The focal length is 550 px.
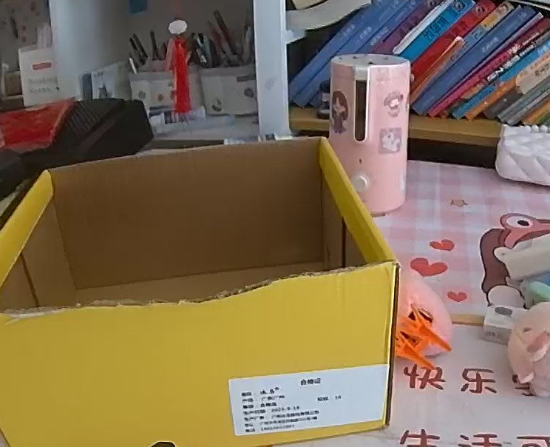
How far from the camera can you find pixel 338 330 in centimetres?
27.5

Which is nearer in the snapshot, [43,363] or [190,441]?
[43,363]

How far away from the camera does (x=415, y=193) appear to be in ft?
2.06

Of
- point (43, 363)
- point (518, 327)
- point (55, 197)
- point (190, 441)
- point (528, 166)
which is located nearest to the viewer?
point (43, 363)

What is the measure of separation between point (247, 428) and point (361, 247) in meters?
0.12

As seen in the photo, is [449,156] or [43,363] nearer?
[43,363]

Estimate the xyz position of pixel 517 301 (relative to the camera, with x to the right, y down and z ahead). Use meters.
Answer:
(0.201, 0.062, 0.424)

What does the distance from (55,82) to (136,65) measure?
159 millimetres

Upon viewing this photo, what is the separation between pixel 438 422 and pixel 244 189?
0.827 feet

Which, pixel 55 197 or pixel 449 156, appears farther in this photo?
pixel 449 156

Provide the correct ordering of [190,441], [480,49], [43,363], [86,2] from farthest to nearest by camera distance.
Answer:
[86,2]
[480,49]
[190,441]
[43,363]

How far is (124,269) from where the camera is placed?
19.03 inches

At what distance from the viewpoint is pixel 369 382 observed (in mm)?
293

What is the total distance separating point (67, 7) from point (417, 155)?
663mm

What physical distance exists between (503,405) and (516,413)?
11mm

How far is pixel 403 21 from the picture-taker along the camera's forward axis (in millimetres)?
746

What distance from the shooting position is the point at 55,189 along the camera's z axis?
44.7 cm

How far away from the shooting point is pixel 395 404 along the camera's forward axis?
33.0 centimetres

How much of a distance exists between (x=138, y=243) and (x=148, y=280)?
36 millimetres

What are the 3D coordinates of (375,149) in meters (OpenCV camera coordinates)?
(0.100, -0.076, 0.549)

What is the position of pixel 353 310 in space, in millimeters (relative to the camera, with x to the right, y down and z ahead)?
(39, 43, 270)

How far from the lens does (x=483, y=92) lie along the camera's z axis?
2.463 feet

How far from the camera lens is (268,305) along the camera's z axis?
0.863 ft
